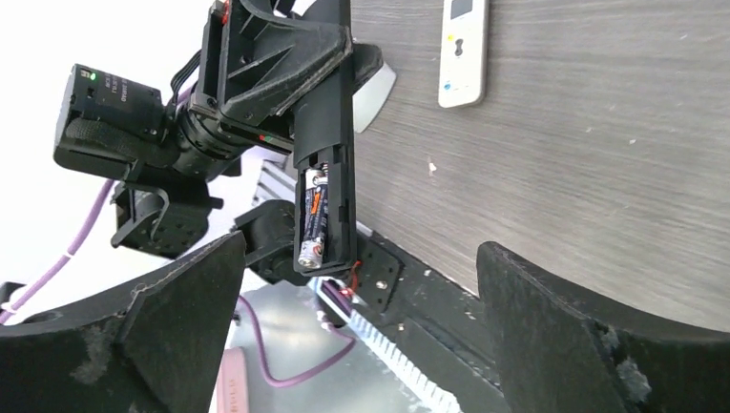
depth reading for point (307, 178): 8 inches
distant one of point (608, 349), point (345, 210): Point (345, 210)
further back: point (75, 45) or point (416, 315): Point (75, 45)
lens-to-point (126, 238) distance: 13 inches
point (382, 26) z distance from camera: 22 inches
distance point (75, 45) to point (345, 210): 23 inches
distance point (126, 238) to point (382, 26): 16 inches
